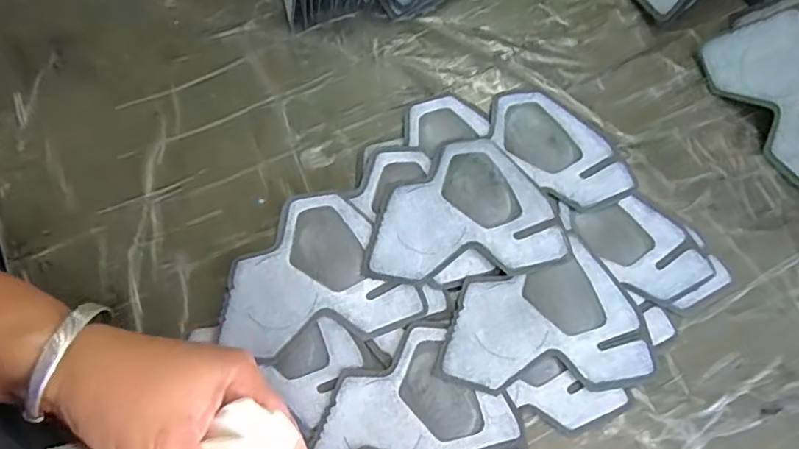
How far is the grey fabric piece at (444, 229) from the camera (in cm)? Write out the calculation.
Edges: (372, 245), (566, 245)
Physical size ≈ 12.7 cm
Size in pixels = 566 - 372 = 194 px
Focal length ≈ 540 px
Distance from the camera = focal length * physical size / size in pixels = 540 * 12.7 / 194 = 35.4 cm
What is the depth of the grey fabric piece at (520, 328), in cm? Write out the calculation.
Edges: (442, 362), (654, 364)
Physical size ≈ 13.2 cm
Size in pixels = sqrt((654 - 442)^2 + (364 - 362)^2) = 212 px
Distance from the camera = focal length * physical size / size in pixels = 540 * 13.2 / 212 = 33.6 cm
